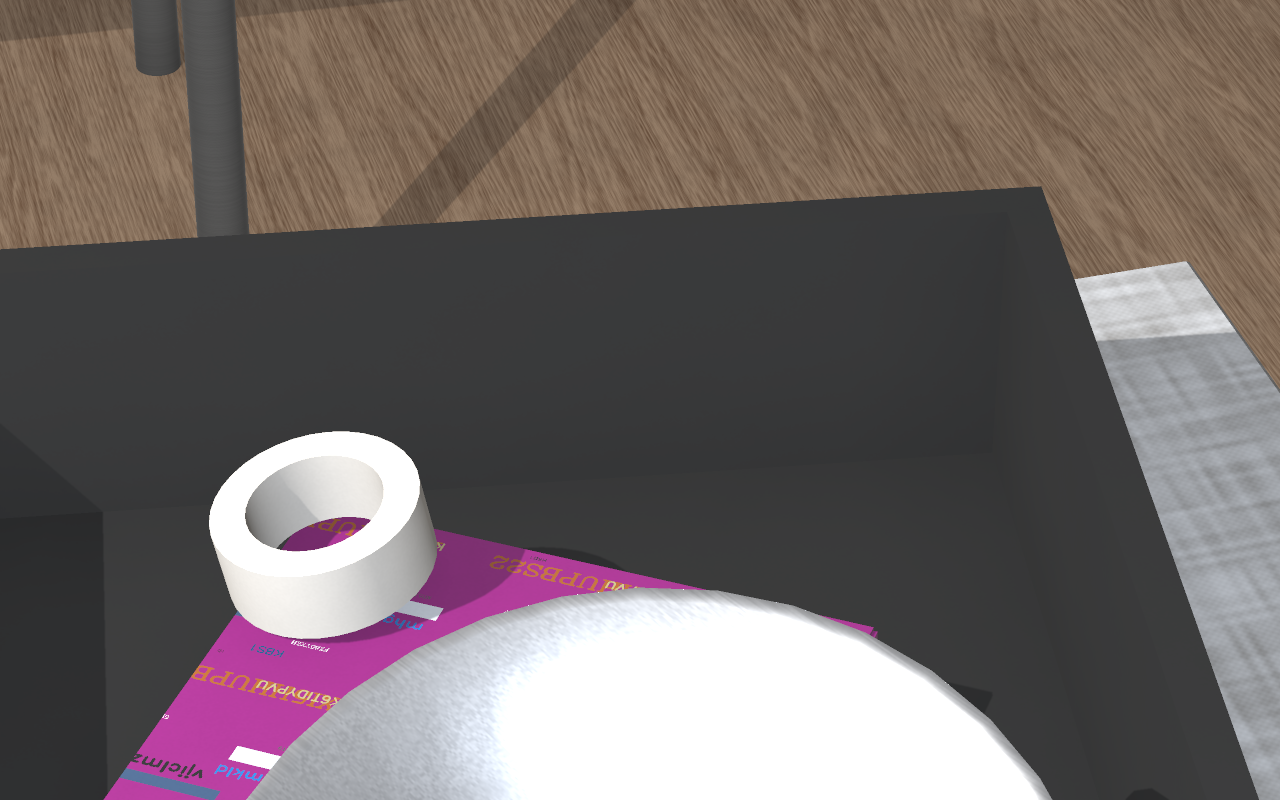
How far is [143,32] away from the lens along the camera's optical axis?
2615mm

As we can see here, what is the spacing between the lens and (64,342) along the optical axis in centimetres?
101.2

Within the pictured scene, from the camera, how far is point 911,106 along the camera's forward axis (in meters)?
2.60

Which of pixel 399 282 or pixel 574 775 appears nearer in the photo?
pixel 574 775

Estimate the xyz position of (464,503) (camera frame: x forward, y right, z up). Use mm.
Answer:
(1045, -43, -26)

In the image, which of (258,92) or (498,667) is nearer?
(498,667)

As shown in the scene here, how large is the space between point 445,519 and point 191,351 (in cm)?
7.6

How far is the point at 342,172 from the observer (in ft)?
8.34

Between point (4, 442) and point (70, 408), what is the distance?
19 mm

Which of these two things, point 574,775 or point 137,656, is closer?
point 574,775

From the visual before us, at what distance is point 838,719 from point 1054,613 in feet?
0.56

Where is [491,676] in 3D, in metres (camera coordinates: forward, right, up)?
(0.841, -0.030, -0.055)

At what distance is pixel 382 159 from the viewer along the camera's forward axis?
255.3cm

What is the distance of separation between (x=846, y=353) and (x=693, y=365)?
0.04 meters

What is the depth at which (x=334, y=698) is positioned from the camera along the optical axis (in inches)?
36.68

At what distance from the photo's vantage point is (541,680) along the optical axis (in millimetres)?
841

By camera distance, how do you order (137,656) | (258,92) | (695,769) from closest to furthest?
(695,769) → (137,656) → (258,92)

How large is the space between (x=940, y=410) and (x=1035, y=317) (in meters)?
0.07

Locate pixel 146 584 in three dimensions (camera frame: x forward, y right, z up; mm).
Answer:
(1018, -119, -44)

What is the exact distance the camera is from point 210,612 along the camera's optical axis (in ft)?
3.31

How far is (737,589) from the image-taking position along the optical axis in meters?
1.02

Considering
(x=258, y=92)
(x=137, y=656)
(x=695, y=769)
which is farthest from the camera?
(x=258, y=92)

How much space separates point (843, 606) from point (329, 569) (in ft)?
0.46
